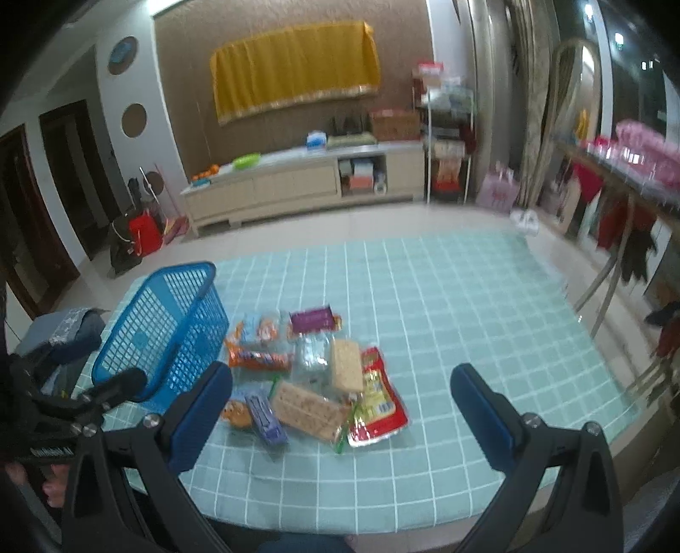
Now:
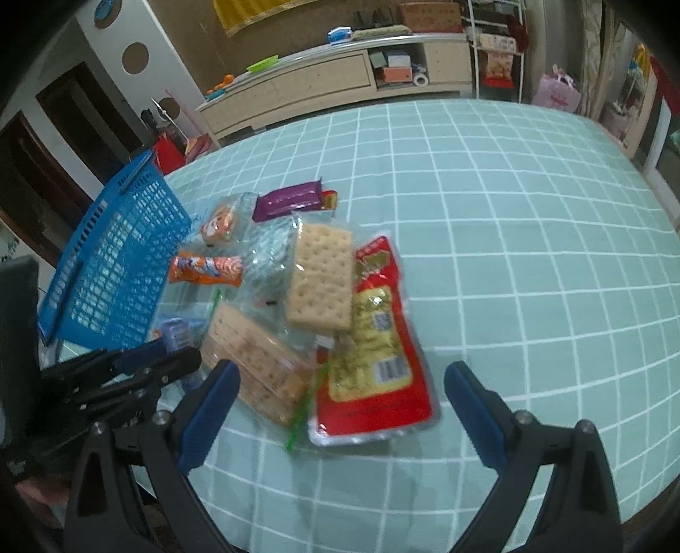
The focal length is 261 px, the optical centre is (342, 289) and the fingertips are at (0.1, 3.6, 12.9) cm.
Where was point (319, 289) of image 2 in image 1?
[348, 372]
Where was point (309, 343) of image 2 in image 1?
[346, 397]
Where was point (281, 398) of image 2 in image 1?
[333, 425]
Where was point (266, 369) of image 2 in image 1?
[321, 413]
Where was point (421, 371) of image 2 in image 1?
[400, 406]
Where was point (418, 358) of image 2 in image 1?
[398, 400]
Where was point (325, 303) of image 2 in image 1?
[352, 379]
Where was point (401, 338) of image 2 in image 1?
[388, 392]
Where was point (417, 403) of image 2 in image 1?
[400, 420]
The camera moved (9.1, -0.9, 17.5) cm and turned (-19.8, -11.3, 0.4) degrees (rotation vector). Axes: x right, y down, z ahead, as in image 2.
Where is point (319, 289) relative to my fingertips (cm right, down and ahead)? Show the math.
Same point in image 1: (348, 372)
Lens distortion: small
Corrected for the turn = (348, 372) rotated by (19.8, 11.3, -0.4) degrees = (400, 279)
Parallax in x = 400 - 319 = 81 px
Pixels from centre = 400 - 342 = 58 px
Depth = (focal length · move right - pixels from centre · move ahead) / parallax = (261 · 9.1 - 58 · 17.5) / 81 = (2375.1 - 1015) / 81 = 1360.1 / 81 = 16.8 cm
Right of the camera = (x - centre x) · depth / focal length = (319 - 342) · 16.8 / 261 = -1.5 cm
Down from the camera = (y - centre y) · depth / focal length = (289 - 289) · 16.8 / 261 = 0.0 cm
Offset = (right, down, depth) - fingertips = (-1.5, 0.0, 16.8) - (0.1, 3.6, 12.9) = (-1.6, -3.6, 3.9) cm
Would closing now pinch that exact spot? no
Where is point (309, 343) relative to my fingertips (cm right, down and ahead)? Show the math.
Same point in image 1: (346, 397)
Lens distortion: small
Corrected for the turn = (346, 397) rotated by (19.8, 11.3, -0.4) degrees = (397, 302)
Parallax in x = 397 - 309 = 88 px
Pixels from centre = 397 - 342 = 55 px
Depth = (focal length · move right - pixels from centre · move ahead) / parallax = (261 · 9.1 - 55 · 17.5) / 88 = (2375.1 - 962.5) / 88 = 1412.6 / 88 = 16.1 cm
Right of the camera = (x - centre x) · depth / focal length = (309 - 342) · 16.1 / 261 = -2.0 cm
Down from the camera = (y - centre y) · depth / focal length = (343 - 289) · 16.1 / 261 = 3.3 cm
Offset = (right, down, depth) - fingertips = (-2.0, 3.3, 16.1) - (0.1, 3.6, 12.9) = (-2.1, -0.3, 3.2) cm
Would closing now pinch that exact spot? no
